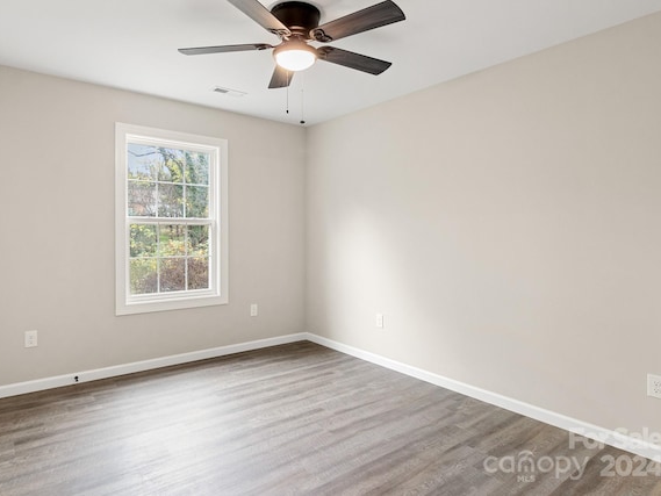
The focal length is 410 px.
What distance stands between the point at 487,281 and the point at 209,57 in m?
2.65

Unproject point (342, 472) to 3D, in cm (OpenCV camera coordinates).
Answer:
(6, 119, 221)

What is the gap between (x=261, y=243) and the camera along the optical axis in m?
4.58

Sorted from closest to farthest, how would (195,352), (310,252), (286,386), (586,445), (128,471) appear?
(128,471) → (586,445) → (286,386) → (195,352) → (310,252)

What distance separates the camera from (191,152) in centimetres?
415

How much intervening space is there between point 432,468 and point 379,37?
2.60m

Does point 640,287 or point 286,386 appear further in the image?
point 286,386

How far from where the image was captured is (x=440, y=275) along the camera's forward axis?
11.6 feet

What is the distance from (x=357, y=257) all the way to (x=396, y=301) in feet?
2.21

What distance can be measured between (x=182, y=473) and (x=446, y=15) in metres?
2.93

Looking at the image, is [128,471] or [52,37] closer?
[128,471]

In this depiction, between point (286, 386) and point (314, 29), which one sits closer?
point (314, 29)

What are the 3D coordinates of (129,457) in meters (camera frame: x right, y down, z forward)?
(-1.14, 1.18, 2.31)

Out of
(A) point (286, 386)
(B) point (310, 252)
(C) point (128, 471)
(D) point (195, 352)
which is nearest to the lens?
(C) point (128, 471)

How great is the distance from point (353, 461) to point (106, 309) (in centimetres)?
253

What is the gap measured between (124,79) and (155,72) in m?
0.34

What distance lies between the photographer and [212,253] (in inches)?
169

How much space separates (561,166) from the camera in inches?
110

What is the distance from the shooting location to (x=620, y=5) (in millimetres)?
2323

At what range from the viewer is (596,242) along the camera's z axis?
2636 millimetres

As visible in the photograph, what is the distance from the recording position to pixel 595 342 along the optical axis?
265cm

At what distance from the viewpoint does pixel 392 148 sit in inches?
154

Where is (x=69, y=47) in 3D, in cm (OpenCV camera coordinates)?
(-179, -137, 277)
